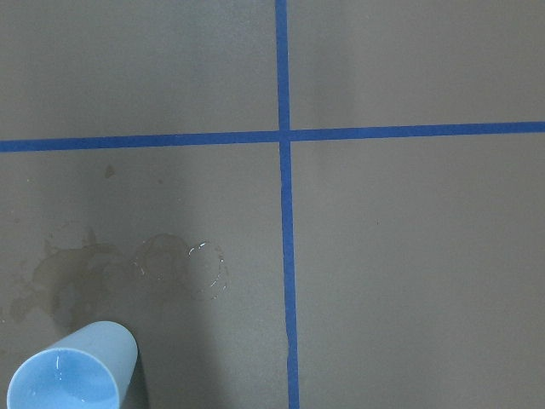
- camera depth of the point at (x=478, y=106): 35.9 centimeters
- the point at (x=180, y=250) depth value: 35.3 centimeters
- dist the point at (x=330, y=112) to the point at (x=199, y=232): 15.9 centimeters
